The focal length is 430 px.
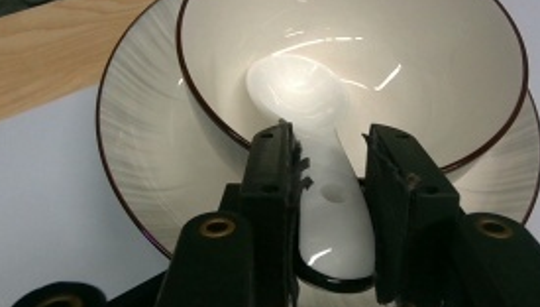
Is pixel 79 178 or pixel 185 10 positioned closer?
pixel 185 10

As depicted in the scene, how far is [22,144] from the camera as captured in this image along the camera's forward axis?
19.5cm

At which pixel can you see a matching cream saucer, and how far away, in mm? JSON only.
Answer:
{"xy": [140, 138], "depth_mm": 172}

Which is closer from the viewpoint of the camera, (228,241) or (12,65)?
(228,241)

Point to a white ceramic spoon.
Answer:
[321,182]

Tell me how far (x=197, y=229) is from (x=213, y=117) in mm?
34

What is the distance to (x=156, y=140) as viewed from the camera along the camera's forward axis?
0.580 feet

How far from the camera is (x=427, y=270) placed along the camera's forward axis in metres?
0.08

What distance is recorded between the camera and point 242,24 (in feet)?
0.55

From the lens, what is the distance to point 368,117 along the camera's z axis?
0.616ft

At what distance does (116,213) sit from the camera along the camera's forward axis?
0.588 feet

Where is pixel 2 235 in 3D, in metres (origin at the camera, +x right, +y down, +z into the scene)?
(-0.105, 0.032, 0.173)

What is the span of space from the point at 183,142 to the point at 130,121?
0.077 feet

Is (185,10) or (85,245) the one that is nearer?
(185,10)

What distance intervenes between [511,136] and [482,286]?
135 millimetres

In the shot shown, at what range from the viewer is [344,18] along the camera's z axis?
7.13 inches

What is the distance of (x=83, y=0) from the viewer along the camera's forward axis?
0.28m

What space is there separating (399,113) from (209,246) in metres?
0.14

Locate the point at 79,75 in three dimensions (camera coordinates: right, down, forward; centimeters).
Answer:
(-10.6, -4.3, 24.3)
